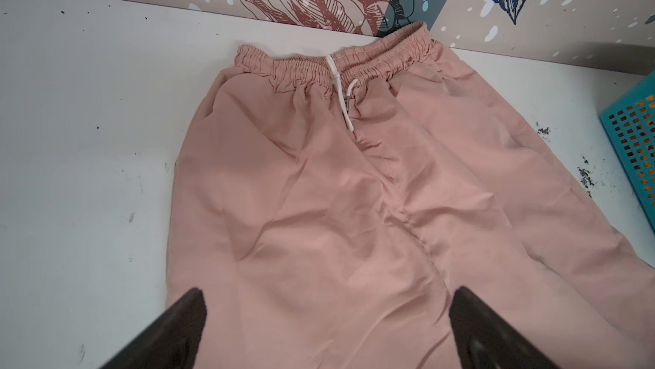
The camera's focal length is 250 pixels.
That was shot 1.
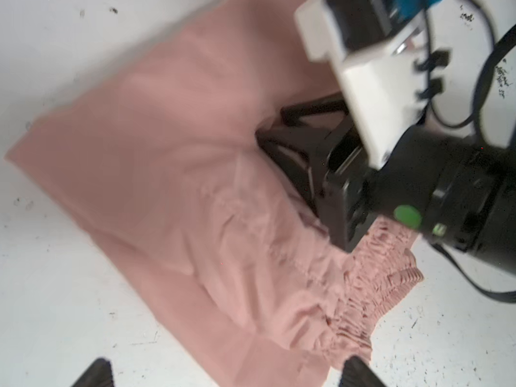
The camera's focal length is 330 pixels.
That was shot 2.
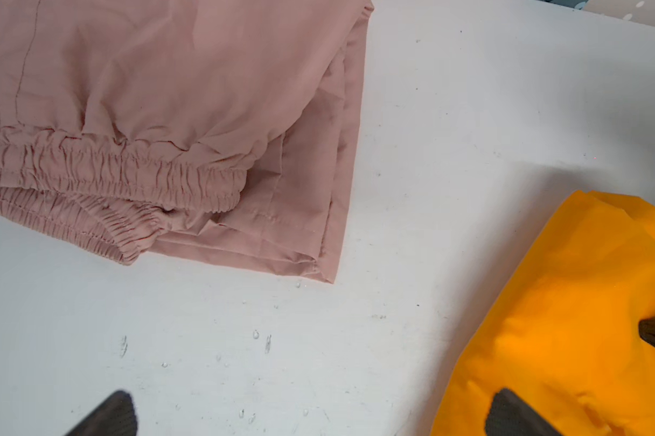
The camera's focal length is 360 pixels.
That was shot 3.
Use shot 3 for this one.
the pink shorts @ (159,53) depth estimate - 278 mm
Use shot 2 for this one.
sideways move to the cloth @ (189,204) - left: 22 mm
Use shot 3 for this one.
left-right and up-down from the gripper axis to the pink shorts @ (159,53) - left: 111 mm and up: 57 mm
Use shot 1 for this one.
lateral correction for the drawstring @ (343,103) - right
